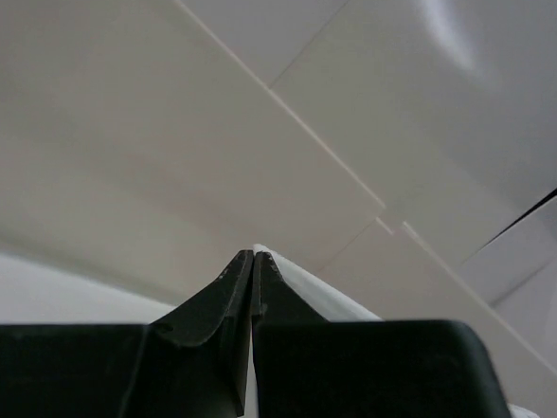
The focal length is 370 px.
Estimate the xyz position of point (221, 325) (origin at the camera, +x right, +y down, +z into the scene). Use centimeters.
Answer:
(-1.2, 2.4, 7.5)

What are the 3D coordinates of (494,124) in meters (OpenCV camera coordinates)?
(0.633, -0.246, 1.101)

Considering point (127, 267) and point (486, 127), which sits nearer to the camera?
point (127, 267)

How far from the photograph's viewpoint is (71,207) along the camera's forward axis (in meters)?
0.677

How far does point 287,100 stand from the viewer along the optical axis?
2.530 feet

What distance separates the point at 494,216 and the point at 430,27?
2.875ft

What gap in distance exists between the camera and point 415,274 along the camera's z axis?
961 mm

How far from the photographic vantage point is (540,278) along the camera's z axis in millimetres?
2074

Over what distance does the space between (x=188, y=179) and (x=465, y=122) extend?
0.780 metres

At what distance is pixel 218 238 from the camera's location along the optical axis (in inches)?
34.58

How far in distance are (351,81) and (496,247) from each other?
4.161 feet

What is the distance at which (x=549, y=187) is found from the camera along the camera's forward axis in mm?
1464

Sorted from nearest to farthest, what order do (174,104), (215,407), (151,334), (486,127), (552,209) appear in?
(151,334), (215,407), (174,104), (486,127), (552,209)

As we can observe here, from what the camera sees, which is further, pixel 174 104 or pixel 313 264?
pixel 313 264

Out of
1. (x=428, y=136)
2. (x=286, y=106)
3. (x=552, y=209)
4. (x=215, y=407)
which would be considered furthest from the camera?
(x=552, y=209)

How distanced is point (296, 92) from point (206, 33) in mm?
234

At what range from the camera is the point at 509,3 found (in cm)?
87.6

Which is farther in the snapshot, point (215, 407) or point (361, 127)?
point (361, 127)

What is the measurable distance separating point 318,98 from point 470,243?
100.6cm

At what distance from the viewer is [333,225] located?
102.9 centimetres

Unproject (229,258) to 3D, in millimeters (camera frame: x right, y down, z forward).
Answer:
(-125, 126, 937)

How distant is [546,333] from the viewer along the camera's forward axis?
1.934 m

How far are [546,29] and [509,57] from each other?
111 millimetres
